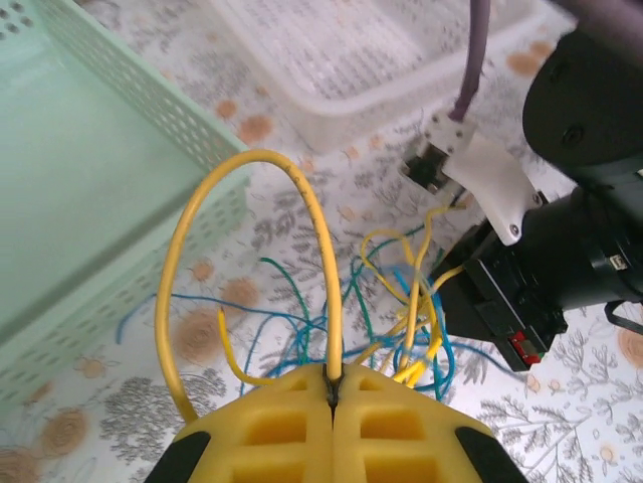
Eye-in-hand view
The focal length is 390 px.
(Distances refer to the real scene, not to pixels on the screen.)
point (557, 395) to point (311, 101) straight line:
0.289 m.
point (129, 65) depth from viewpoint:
0.316 m.
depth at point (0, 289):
0.298 m.
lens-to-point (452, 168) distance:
0.196 m.
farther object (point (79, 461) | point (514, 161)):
Point (79, 461).
